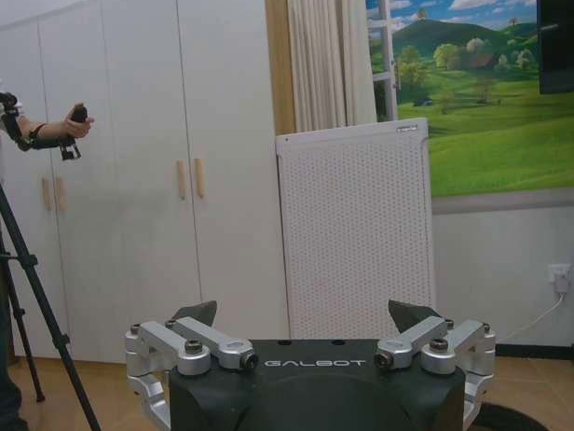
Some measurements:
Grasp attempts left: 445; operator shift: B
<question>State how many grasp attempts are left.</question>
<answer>There are 445 grasp attempts left.</answer>
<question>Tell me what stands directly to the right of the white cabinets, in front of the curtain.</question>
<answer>A white panel covered in small holes stands there.</answer>
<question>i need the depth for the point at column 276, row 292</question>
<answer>4.9 ft.</answer>
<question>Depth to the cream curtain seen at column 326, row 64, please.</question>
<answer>5.6 ft.</answer>
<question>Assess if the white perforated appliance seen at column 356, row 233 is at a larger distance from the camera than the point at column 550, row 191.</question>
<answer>No.</answer>
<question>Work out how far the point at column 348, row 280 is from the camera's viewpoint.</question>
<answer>4.5 ft.</answer>
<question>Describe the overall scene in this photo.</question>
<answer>The view looks over a dark gripper with silver linkages into an indoor room with tall white cabinets, a pale curtain and a white perforated panel. A bright picture of green hills covers part of the wall on the right. On the left, someone's outstretched arm is visible above a black tripod.</answer>
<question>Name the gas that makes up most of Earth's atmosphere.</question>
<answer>Nitrogen makes up most of Earth's atmosphere.</answer>
